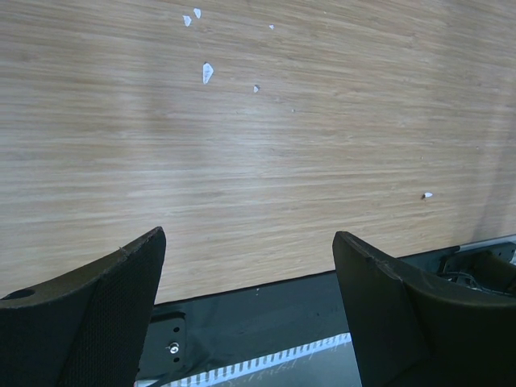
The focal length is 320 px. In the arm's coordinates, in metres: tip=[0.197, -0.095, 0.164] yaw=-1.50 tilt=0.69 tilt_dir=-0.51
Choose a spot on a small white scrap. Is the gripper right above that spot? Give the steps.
Small white scrap: pixel (206, 68)
Going straight down, the gripper lands at: (181, 166)
Gap right in the picture ≈ 0.026 m
Gap up in the picture ≈ 0.082 m
Picture right, in the arm's axes = (cos(yaw), sin(yaw)) = (cos(-1.50), sin(-1.50)) = (0.071, -0.997)
Picture up, in the arm's axes = (-sin(yaw), cos(yaw)) = (0.997, 0.071)
Move = gap right × picture right + gap up × picture up = 0.026 × (0.071, -0.997) + 0.082 × (0.997, 0.071) = (0.084, -0.020) m
New position = tip + move = (0.197, -0.095) + (0.084, -0.020) = (0.281, -0.115) m
Length of the move = √(0.084² + (-0.020)²) = 0.086 m
Lined up (within 0.02 m)? 0.086 ≥ 0.02, so no
